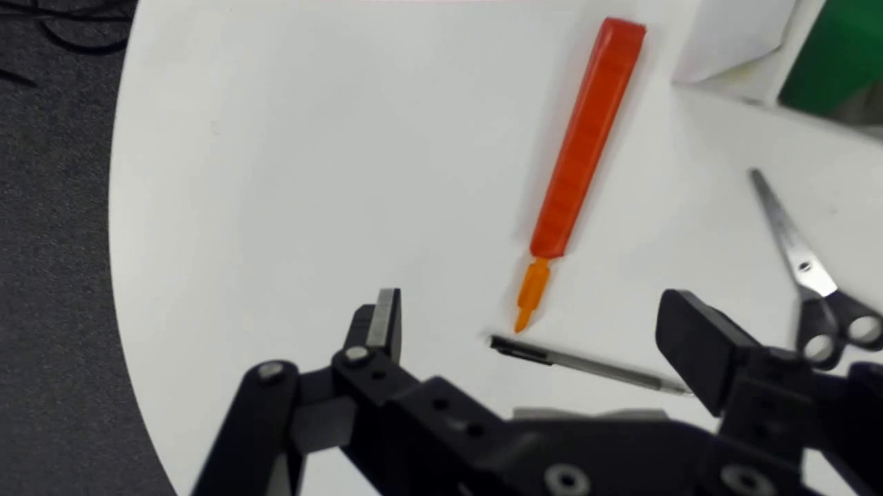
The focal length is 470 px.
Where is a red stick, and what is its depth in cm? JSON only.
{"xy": [577, 165], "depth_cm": 26.5}
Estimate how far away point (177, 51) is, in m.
0.279
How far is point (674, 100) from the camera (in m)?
0.257
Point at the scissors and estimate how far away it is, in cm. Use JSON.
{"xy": [817, 279], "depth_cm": 28.4}
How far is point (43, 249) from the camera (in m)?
1.256
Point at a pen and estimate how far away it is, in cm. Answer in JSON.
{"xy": [597, 366], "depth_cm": 32.8}
